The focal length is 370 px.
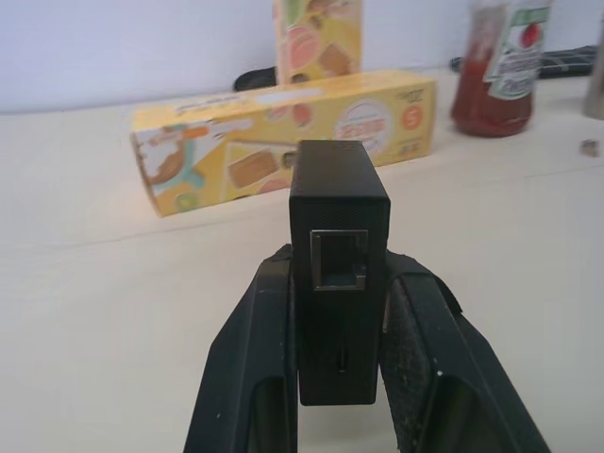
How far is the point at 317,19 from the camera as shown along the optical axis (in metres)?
0.265

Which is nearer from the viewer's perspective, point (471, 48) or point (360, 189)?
point (360, 189)

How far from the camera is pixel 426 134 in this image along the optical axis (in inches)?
10.94

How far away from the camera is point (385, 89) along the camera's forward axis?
0.246 metres

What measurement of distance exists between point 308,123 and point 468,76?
6.17 inches

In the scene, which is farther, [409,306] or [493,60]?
[493,60]

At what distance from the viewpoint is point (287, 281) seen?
0.076 metres

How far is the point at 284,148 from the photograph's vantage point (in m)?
0.238

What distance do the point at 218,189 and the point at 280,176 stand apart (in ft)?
0.136

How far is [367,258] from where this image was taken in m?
0.075

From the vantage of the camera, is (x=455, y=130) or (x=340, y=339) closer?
(x=340, y=339)

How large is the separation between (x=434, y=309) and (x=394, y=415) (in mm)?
25

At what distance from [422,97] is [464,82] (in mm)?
74

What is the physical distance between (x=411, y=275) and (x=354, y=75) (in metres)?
0.245

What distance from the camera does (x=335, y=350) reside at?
0.083 m

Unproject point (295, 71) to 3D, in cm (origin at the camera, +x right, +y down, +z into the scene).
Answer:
(-0.5, -11.9, 27.8)

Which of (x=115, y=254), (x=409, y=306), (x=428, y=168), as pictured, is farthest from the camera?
(x=428, y=168)

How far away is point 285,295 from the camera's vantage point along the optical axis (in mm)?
72

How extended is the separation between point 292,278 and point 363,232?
18 mm

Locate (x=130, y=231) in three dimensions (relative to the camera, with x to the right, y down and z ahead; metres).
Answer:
(-0.109, 0.002, 0.237)

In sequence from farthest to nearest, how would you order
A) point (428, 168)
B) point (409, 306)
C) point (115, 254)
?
point (428, 168) > point (115, 254) > point (409, 306)

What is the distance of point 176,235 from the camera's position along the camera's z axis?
23.0 cm

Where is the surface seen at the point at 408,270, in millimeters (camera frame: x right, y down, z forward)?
(22, 9, 79)
